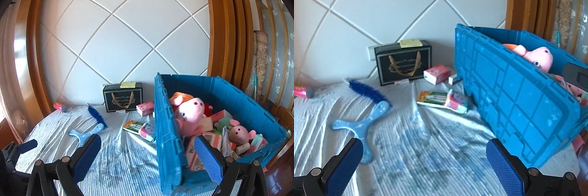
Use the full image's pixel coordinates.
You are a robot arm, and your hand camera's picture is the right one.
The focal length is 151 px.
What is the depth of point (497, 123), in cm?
40.3
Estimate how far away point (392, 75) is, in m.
0.736
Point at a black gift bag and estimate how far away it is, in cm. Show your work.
Position in the image: (403, 65)
Endpoints: (377, 67), (431, 55)
Span in pixels = √((431 - 377)² + (67 - 55)²) = 55 px
Physical span ≈ 27.1 cm
Distance = focal length · physical span / span in pixels = 151 · 27.1 / 55 = 74.4 cm
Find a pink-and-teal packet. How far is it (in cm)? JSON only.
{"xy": [456, 102], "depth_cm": 54.2}
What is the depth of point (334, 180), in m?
0.062
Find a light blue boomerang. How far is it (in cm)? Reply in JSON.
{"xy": [364, 124], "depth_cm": 51.8}
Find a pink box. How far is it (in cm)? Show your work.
Position in the image: (437, 73)
Endpoints: (425, 79), (450, 69)
Span in pixels = √((450 - 425)² + (79 - 69)²) = 27 px
Physical span ≈ 13.9 cm
Distance = focal length · physical span / span in pixels = 151 · 13.9 / 27 = 77.7 cm
